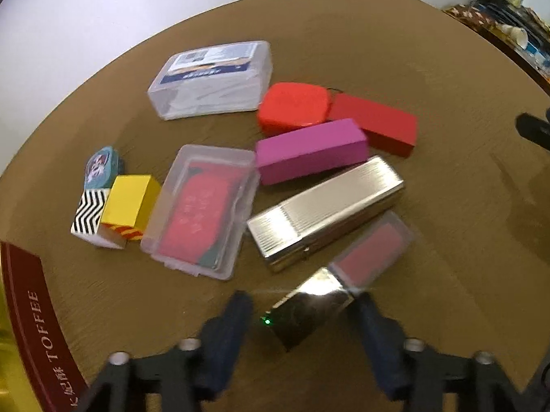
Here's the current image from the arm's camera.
- I need the width of the gold lighter at (315, 217). Report lengths in cm. Answer in a sentence.
- The true width of the gold lighter at (315, 217) is 2.9 centimetres.
- Depth comparison between the red block at (390, 128) and the magenta block at (322, 147): which is farther? Answer in a sentence.
- Between the red block at (390, 128) and the magenta block at (322, 147), the more distant from the lens is the red block.
